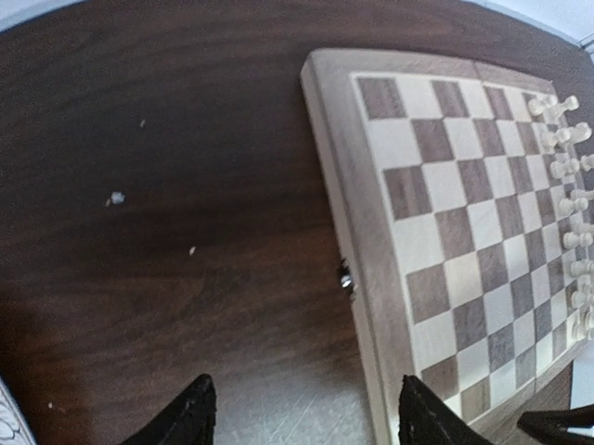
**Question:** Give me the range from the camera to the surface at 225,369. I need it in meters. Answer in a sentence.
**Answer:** Measured from the camera, the surface at 225,369 is 0.164 m away.

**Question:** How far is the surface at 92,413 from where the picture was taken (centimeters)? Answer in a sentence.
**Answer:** The surface at 92,413 has a depth from the camera of 13.9 cm.

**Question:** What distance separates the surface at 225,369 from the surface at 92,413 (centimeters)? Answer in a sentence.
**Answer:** Measured point to point, the surface at 225,369 and the surface at 92,413 are 9.4 cm apart.

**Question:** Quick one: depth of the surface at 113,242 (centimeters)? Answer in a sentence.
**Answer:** In camera coordinates, the surface at 113,242 has a depth of 15.5 cm.

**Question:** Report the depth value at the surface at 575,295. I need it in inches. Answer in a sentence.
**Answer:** The camera is separated from the surface at 575,295 by 8.5 in.

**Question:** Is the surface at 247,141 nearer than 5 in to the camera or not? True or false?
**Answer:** false

